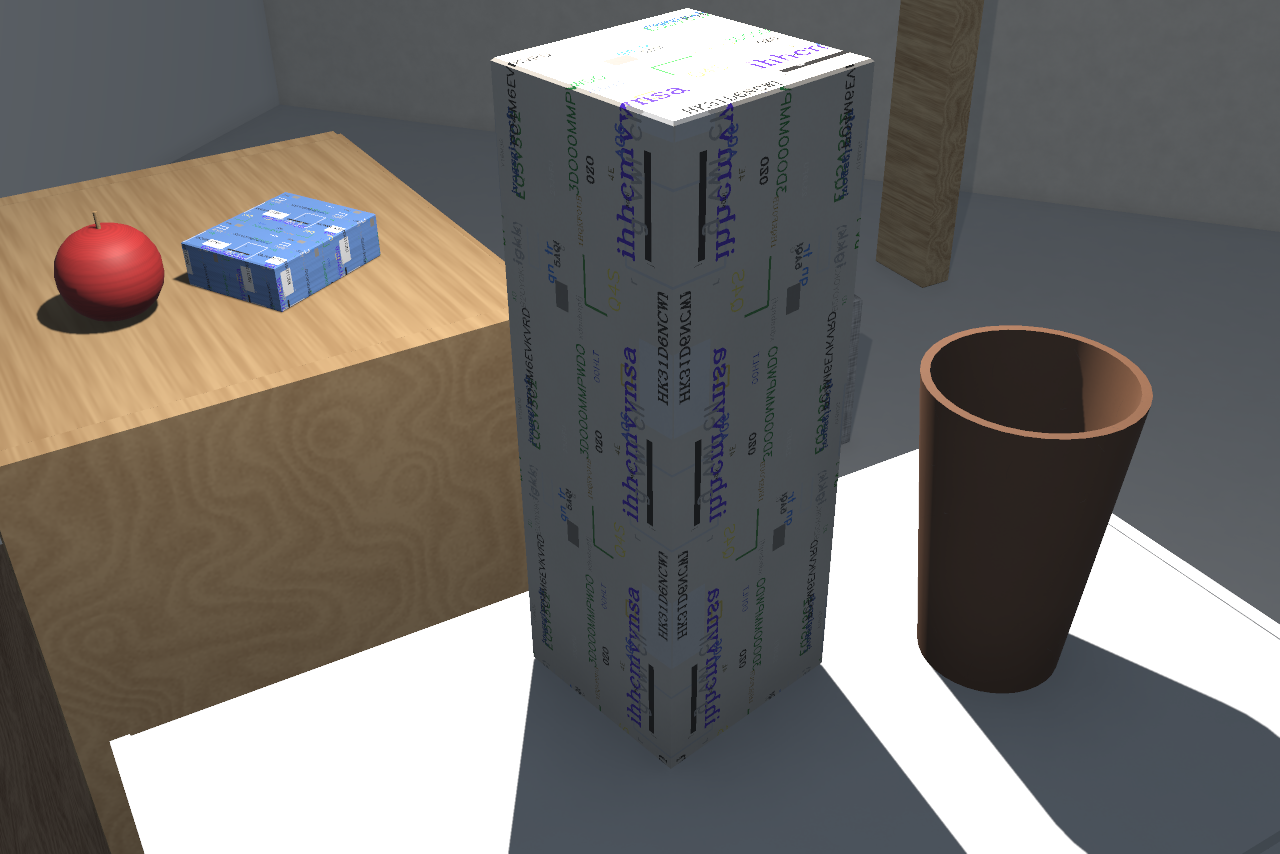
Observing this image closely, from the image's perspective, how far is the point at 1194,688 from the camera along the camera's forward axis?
0.431m

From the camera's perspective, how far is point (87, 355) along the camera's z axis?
726 millimetres

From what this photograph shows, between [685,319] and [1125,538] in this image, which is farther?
[1125,538]

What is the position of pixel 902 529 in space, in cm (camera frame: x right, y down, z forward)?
(10.3, 4.0, 50.6)

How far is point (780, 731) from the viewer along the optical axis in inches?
16.40

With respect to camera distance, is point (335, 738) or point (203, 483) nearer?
point (335, 738)

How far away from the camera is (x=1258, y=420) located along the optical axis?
9.923 ft

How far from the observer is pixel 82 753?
733 mm

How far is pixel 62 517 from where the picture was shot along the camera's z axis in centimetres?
66.2

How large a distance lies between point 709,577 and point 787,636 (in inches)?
2.27

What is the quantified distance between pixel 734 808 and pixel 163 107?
4.514m

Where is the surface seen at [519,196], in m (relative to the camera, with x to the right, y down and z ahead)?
(-0.032, -0.062, 0.349)

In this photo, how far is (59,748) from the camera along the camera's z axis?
1266 mm

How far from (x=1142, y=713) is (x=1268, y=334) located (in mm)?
3319

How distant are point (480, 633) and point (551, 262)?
6.43 inches

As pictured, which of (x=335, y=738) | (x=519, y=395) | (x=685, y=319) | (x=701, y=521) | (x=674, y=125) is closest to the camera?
(x=674, y=125)

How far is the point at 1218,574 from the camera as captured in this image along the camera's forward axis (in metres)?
2.550
